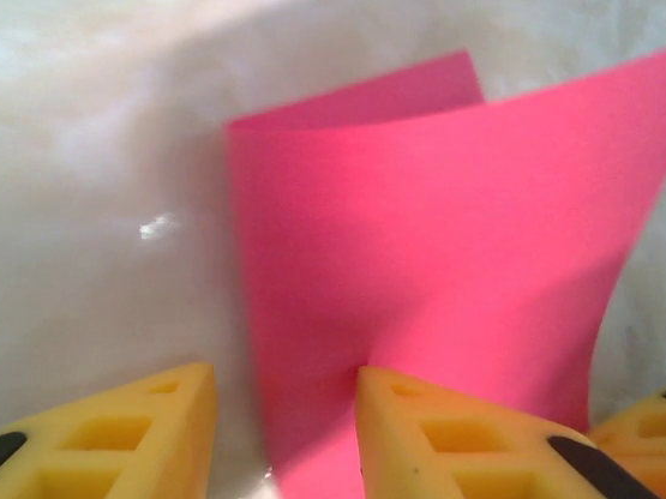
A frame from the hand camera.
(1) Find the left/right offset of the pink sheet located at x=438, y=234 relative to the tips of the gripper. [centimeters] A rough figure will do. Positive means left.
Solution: -4
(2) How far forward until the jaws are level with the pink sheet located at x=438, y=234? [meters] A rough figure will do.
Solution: 0.04
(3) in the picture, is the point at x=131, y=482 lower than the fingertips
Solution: yes
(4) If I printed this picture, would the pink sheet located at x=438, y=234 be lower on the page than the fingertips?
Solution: no
